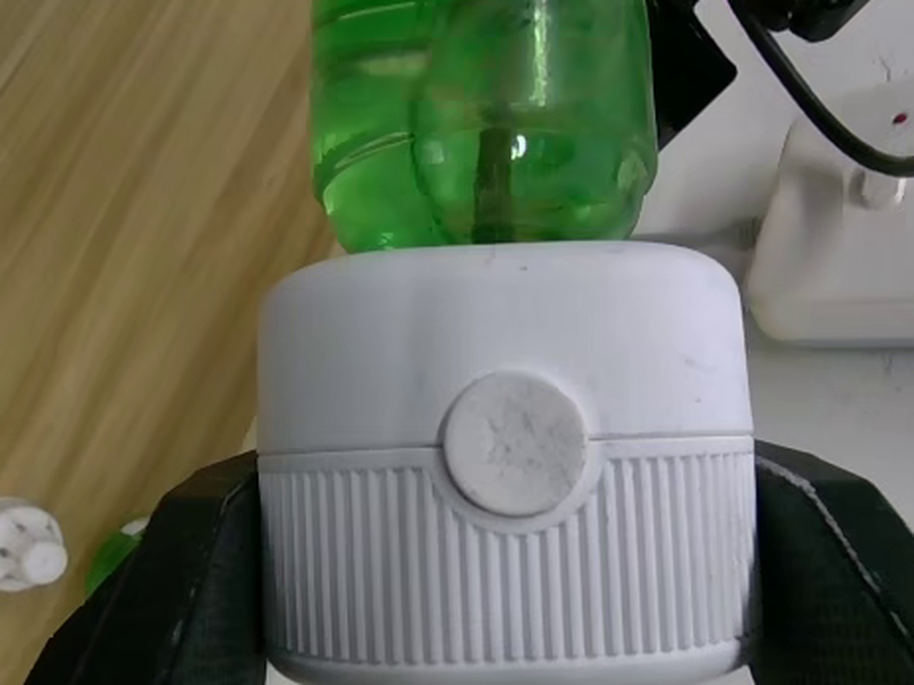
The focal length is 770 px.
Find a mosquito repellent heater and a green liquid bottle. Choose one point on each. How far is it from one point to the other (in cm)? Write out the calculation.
Mosquito repellent heater: at (504, 429), depth ≈ 7.1 cm
Green liquid bottle: at (482, 58), depth ≈ 9.5 cm
Difference in the image plane ≈ 4.4 cm
Depth difference = 9.5 − 7.1 = 2.4 cm
Total distance = √(difference in the image plane² + depth difference²) = √(4.4² + 2.4²) = 5.0 cm
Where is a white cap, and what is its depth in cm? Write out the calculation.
Location: (8, 543)
Opposite edges: (9, 498), (9, 591)
Size in the image = 591 − 498 = 93 px
True size ≈ 3.0 cm
Distance = focal length × true size / size in the image = 770 × 3.0 / 93 = 24.8 cm
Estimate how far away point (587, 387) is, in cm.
7.3
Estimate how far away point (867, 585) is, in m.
0.063
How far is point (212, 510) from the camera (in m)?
0.076
